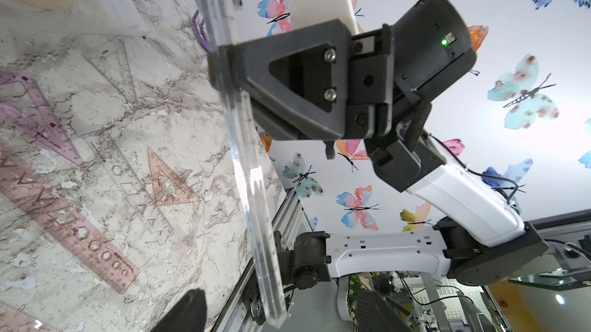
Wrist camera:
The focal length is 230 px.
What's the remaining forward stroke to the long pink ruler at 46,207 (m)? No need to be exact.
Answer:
approximately 0.13 m
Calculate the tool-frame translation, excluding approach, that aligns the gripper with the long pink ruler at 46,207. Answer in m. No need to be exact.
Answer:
0.23 m to the left and 0.05 m down
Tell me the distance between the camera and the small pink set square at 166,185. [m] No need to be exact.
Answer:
approximately 0.36 m
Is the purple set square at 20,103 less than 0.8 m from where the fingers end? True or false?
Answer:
true
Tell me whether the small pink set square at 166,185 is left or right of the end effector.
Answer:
left
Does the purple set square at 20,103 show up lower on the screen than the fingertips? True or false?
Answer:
false
